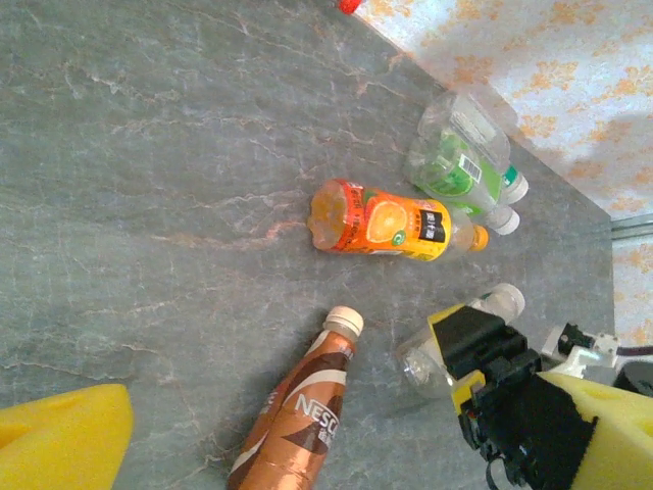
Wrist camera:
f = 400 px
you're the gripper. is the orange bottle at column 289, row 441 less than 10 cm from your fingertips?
No
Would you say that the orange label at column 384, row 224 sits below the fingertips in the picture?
No
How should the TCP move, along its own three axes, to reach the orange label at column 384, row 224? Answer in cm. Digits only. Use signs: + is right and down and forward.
+4.8, +6.1, +24.8
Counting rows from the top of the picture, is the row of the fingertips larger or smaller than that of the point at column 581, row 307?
Larger
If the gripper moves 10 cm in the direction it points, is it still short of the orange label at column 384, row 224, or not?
Yes
